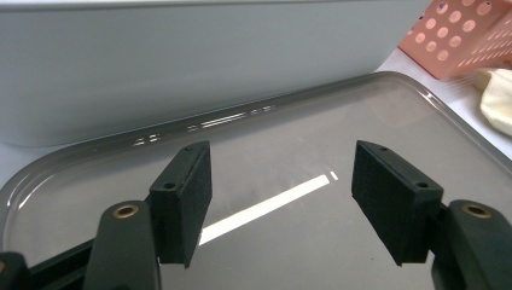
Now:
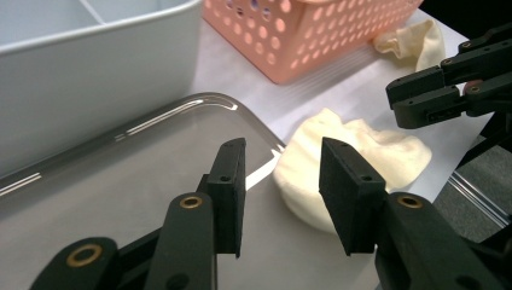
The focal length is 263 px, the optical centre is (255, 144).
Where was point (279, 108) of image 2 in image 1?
[444, 97]
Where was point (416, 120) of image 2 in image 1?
out of view
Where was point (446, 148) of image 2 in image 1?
out of view
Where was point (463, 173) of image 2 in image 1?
out of view
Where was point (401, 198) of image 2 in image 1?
on the gripper
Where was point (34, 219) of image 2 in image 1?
[300, 127]
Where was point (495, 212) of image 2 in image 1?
out of view
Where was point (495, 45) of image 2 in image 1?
out of view
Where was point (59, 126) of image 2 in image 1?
[324, 65]
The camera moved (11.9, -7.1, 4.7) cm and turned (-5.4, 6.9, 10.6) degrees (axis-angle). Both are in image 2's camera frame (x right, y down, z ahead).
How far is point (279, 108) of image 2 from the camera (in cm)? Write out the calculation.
In image 1: (444, 97)
Lens distortion: small
Without the rotation = (444, 97) rotated by (5.4, -6.9, -10.6) degrees = (391, 46)
Shift in x = 391 - 279 = 112 px
Pixels from centre = 391 - 255 = 136 px
Depth = (focal length · move right - pixels from centre · move ahead) / shift = (263 · 11.9 - 136 · 4.7) / 112 = (3129.7 - 639.2) / 112 = 2490.5 / 112 = 22.2 cm
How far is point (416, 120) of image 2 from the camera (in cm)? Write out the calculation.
In image 1: out of view, so can't triangulate
Estimated depth ≈ 18.5 cm
